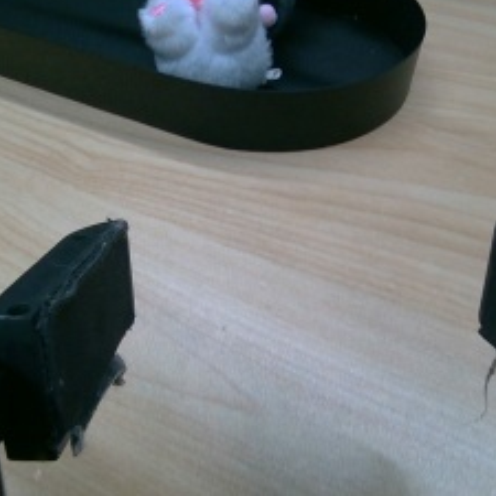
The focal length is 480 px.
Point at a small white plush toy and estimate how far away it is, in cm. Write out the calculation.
Pixel: (206, 20)
Edges: (142, 27), (267, 27)
Apparent size = 267 - 142 = 125 px
Real size ≈ 5.1 cm
Depth = focal length · real size / apparent size = 480 · 5.1 / 125 = 19.6 cm
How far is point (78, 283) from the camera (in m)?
0.075
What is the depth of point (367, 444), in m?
0.125
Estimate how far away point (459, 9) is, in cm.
31.7
